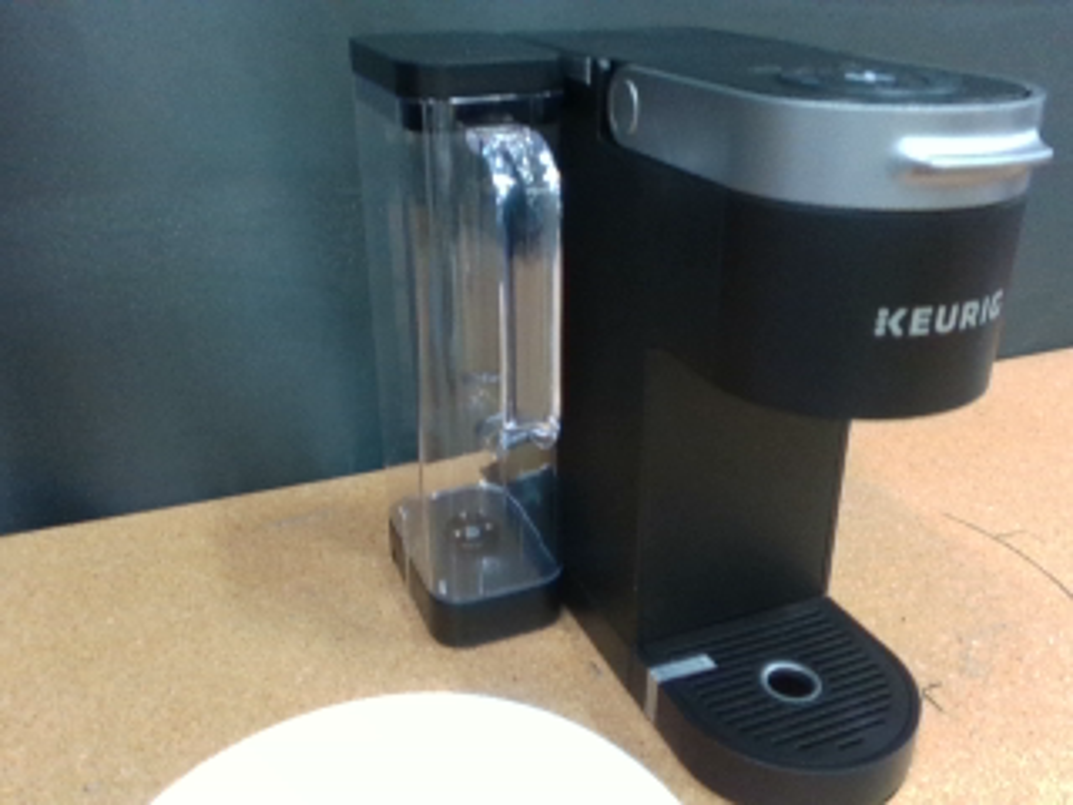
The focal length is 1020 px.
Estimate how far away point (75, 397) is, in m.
0.646
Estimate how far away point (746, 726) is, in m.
0.466
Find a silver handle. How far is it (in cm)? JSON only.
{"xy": [521, 159], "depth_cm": 43.1}
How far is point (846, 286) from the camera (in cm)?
35.2
